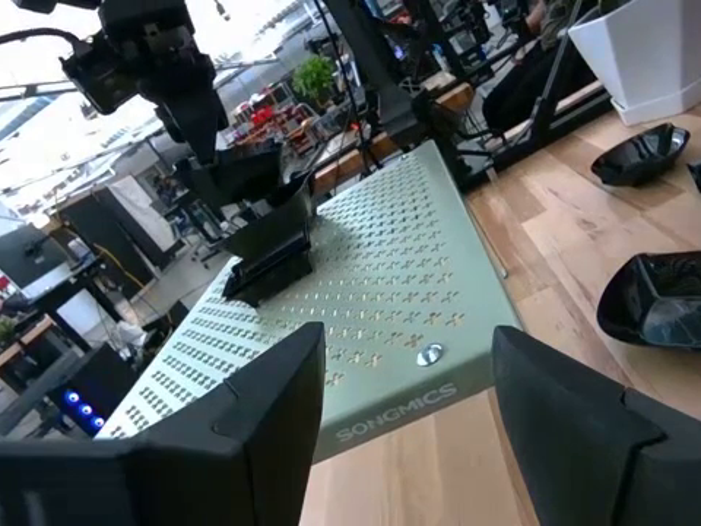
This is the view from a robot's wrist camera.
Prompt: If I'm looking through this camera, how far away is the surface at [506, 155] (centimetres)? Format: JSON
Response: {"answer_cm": 70.5}

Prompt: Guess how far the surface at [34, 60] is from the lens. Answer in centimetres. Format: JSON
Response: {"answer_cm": 407.6}

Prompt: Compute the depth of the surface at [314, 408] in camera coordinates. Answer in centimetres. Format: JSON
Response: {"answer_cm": 9.2}

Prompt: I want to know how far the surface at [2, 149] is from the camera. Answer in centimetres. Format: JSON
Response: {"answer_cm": 415.1}

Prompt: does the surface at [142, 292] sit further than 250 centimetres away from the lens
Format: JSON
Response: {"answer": true}

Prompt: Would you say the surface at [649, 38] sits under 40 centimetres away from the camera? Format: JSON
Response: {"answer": false}

